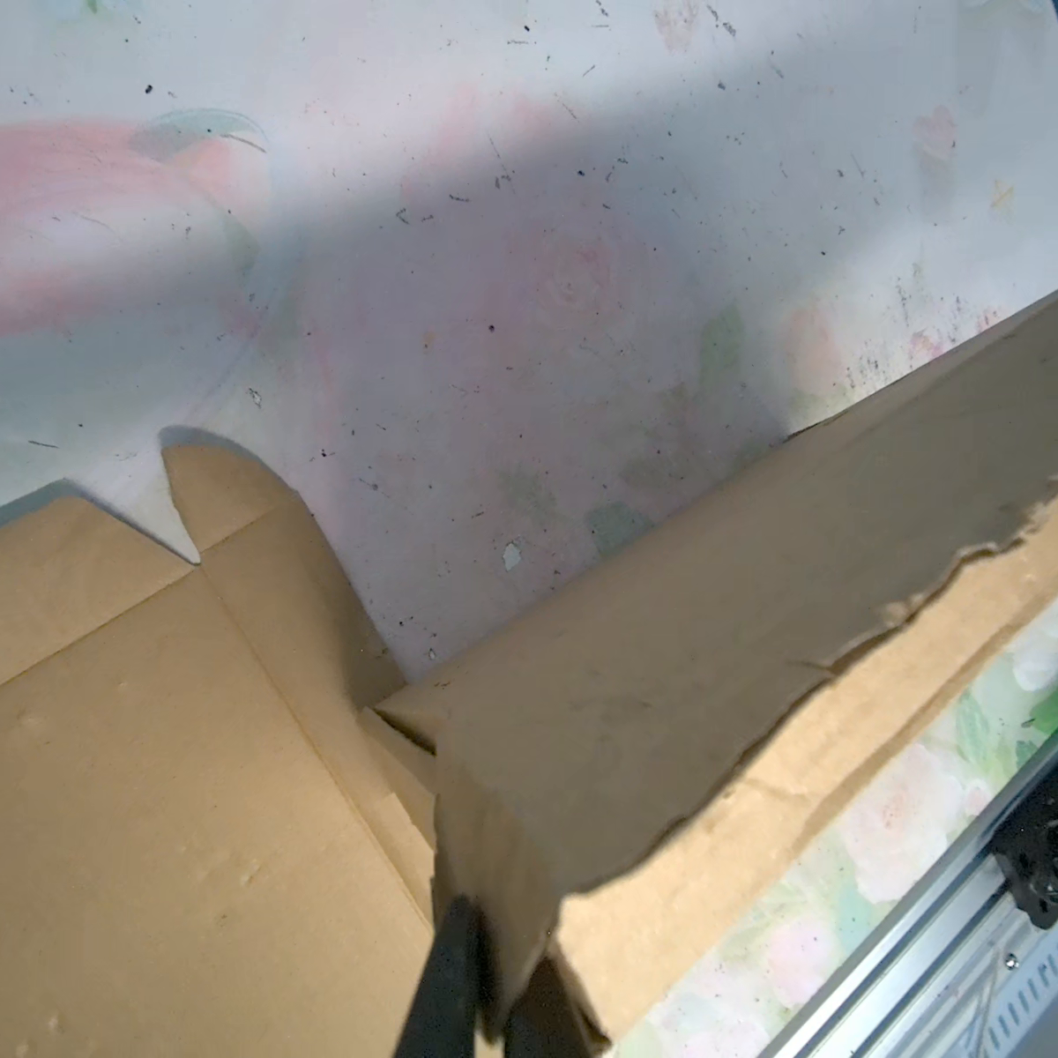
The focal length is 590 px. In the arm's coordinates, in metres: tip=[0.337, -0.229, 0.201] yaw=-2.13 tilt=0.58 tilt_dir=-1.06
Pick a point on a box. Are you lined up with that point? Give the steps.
Box: at (129, 787)
Where the gripper would land: (355, 710)
Offset right in the image ≈ -0.091 m
Offset up in the image ≈ -0.025 m
Image right, in the arm's axes = (cos(yaw), sin(yaw)) = (cos(-2.13), sin(-2.13)) = (-0.531, -0.848)
Image up, in the arm's axes = (-sin(yaw), cos(yaw)) = (0.848, -0.531)
Move = offset right · image right + offset up · image up = -0.091 · (-0.531, -0.848) + (-0.025) · (0.848, -0.531) = (0.027, 0.090) m
Goal = tip + move = (0.337, -0.229) + (0.027, 0.090) = (0.364, -0.139) m
Distance to move = √(0.027² + 0.090²) = 0.094 m
Lined up (within 0.02 m)? 0.094 ≥ 0.02, so no
